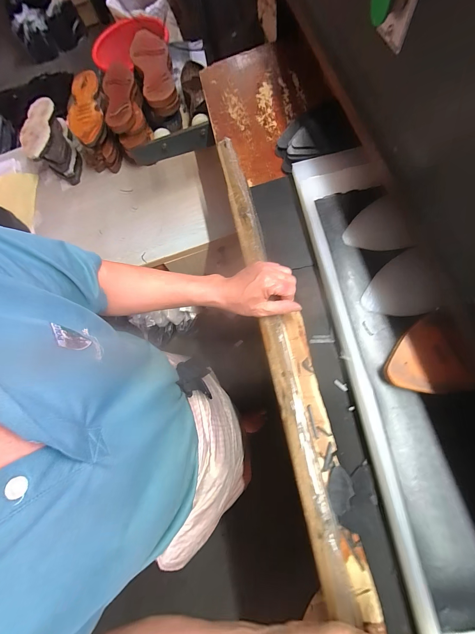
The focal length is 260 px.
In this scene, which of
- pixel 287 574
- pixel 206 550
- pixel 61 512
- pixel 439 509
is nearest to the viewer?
pixel 61 512

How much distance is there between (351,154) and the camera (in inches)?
18.30

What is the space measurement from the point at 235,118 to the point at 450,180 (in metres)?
0.473

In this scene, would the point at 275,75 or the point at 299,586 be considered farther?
the point at 275,75

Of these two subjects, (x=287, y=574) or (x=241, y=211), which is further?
(x=287, y=574)

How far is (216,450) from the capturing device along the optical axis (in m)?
0.443

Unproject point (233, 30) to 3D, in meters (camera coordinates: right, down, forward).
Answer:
(-0.016, -1.170, 1.061)

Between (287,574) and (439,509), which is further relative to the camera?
(287,574)

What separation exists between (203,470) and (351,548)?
22.6cm

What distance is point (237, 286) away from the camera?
1.323 ft

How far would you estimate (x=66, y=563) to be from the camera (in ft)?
0.605

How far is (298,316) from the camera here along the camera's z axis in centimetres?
44.0

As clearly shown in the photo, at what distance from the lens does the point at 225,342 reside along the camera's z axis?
1355 mm

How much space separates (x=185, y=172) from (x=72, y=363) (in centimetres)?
76.6

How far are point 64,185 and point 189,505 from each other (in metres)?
1.039

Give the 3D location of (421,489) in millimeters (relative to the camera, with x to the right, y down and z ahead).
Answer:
(223, 208, 314)

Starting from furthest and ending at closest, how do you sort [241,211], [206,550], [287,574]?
[206,550], [287,574], [241,211]

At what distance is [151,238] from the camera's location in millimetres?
770

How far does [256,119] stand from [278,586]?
989 mm

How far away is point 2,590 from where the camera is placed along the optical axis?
0.150 m

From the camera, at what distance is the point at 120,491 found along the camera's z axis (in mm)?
234

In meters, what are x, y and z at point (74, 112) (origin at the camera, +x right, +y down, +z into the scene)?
(-0.492, -0.619, 0.785)

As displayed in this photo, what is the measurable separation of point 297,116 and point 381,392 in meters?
0.565
